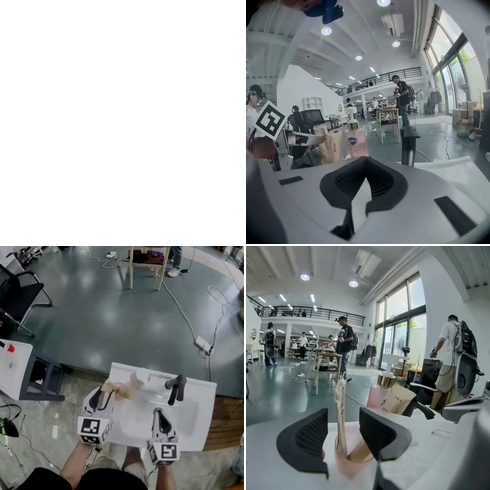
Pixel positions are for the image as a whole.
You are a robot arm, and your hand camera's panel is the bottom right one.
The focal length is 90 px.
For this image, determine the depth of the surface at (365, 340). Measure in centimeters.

538.0

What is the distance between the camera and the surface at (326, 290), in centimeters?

415.1

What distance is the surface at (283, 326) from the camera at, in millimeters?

3635

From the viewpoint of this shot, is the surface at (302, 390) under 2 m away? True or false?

True

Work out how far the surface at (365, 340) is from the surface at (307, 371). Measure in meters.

4.401

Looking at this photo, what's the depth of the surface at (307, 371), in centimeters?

154.4

